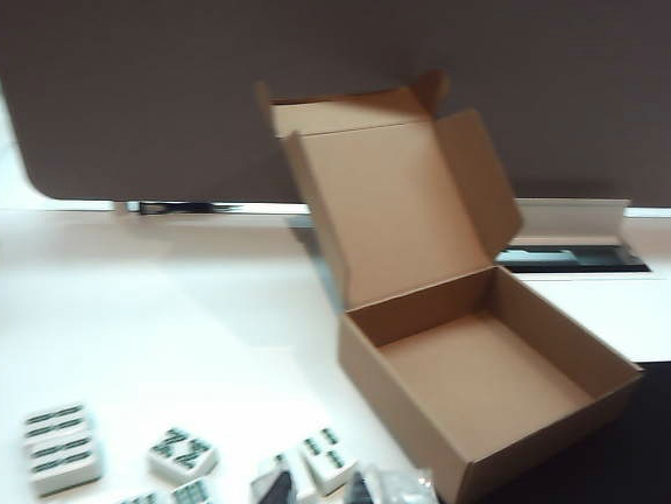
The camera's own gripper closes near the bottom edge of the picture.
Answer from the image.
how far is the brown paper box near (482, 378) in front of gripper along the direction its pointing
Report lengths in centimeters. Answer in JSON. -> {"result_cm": 34.5}
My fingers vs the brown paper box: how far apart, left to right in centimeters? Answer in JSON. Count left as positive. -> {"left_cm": -11.5}
